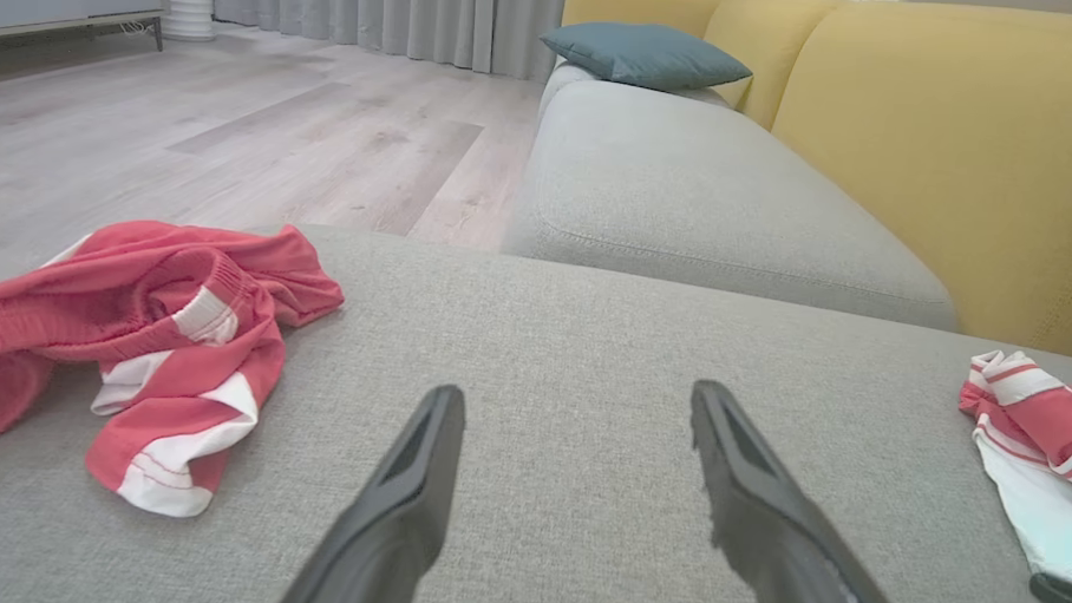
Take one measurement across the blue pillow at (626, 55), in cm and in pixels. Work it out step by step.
Actual size ≈ 55.1 cm
Edge pixels: (554, 51), (739, 62)
Apparent size = √((739 - 554)² + (62 - 51)²) = 185 px
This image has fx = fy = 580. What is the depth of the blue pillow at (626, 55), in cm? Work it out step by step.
Distance = focal length · actual size / apparent size = 580 · 55.1 / 185 = 172.7 cm
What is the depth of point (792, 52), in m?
1.533
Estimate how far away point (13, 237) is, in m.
1.022
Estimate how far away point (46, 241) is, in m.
1.030
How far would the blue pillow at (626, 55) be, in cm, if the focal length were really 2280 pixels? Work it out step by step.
Distance = focal length · actual size / apparent size = 2280 · 55.1 / 185 = 679.1 cm
